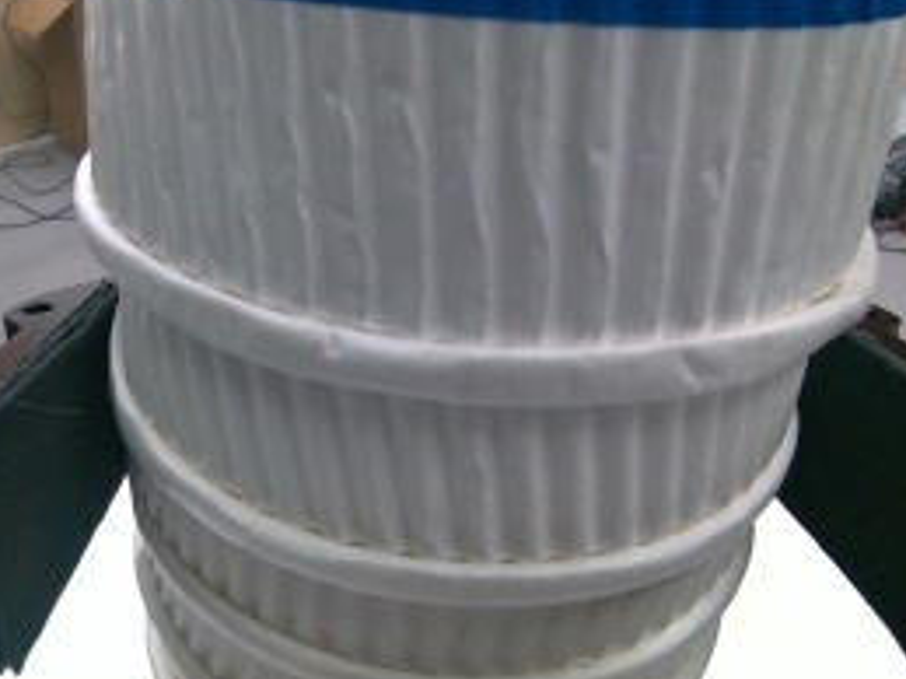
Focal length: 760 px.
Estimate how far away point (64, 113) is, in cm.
253.1
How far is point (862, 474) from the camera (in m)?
0.077
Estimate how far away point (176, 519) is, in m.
0.067
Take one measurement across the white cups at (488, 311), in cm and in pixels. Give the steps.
Actual size ≈ 5.9 cm
Edges: (117, 311), (858, 311)
Apparent size = 858 - 117 = 741 px
